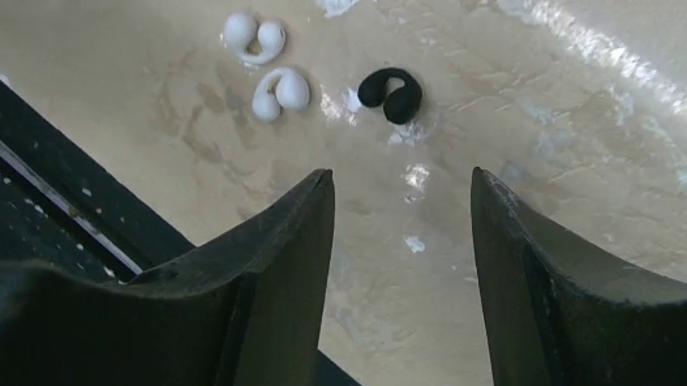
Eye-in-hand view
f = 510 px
Could you tell me the width of the small black earbud at <402, 103> in cm? Digits only.
1.8
What's the physical length of the small black earbud at <402, 103> in cm? Digits only.
2.6
What distance is the small black earbud at <402, 103> from the camera at in cm? Digits only.
21.5
